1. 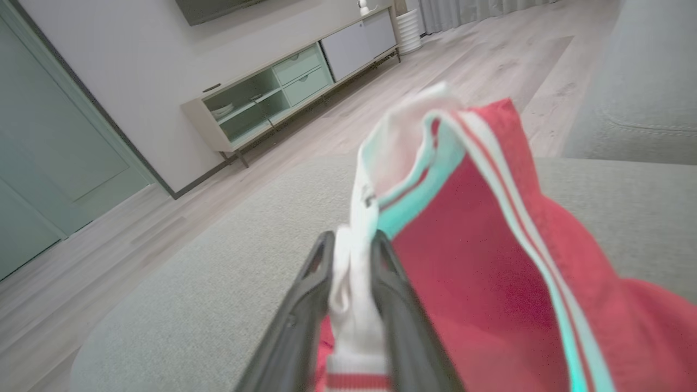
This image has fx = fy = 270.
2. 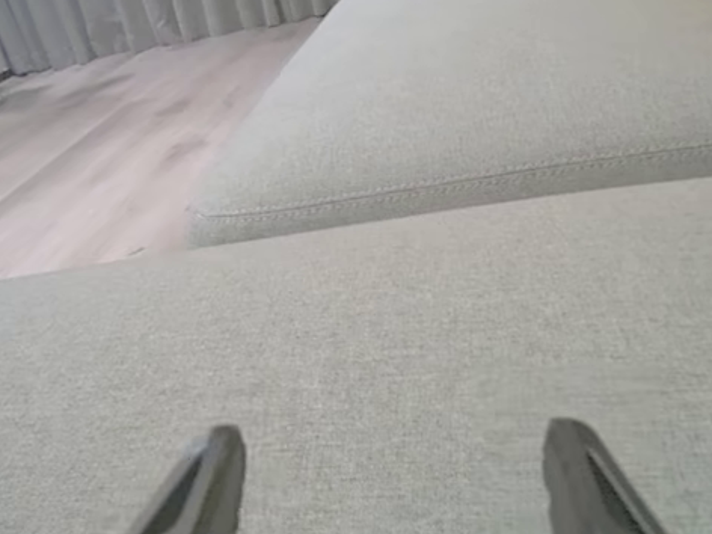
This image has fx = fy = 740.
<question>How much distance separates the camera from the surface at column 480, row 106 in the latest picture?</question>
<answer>619 mm</answer>
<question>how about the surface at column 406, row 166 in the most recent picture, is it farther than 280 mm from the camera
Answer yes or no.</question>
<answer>yes</answer>
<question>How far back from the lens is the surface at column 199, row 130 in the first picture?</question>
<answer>1807 mm</answer>
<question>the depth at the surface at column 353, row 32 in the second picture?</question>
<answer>978 mm</answer>
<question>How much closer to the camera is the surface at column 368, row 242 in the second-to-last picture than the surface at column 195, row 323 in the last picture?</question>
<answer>234 mm</answer>
